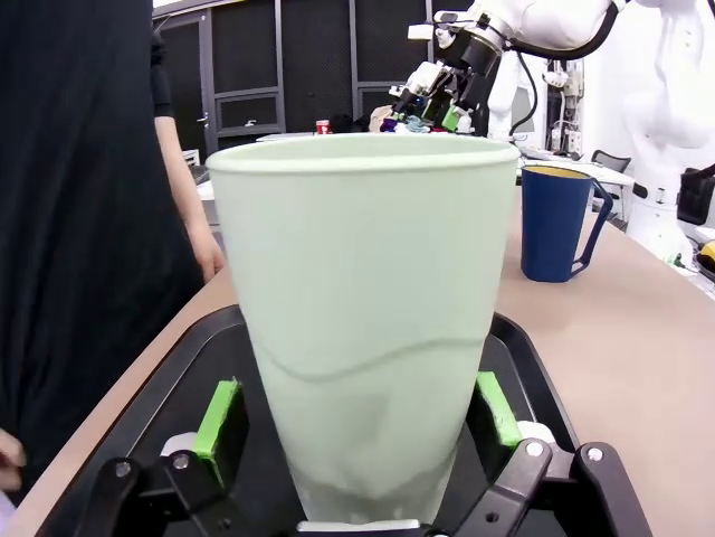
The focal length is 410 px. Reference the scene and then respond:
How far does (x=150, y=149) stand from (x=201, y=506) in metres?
0.415

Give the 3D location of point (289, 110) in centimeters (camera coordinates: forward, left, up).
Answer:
(438.7, 77.8, 191.4)

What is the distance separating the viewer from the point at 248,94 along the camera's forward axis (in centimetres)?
434.6

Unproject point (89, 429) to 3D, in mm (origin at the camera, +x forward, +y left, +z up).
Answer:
(204, 169, -97)

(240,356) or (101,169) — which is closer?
(240,356)

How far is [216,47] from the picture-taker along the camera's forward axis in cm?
411.6

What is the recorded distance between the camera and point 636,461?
0.176 m

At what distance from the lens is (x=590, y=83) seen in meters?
3.592

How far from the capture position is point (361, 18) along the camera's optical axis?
12.811 feet

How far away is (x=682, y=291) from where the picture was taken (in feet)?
1.205

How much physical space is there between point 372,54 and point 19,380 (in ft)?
15.211

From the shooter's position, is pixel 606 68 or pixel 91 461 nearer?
pixel 91 461

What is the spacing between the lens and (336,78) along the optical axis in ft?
13.818

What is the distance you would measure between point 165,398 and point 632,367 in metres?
0.340

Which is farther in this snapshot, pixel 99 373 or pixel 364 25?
pixel 364 25

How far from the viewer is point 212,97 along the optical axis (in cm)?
437.6

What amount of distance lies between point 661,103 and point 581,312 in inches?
24.02
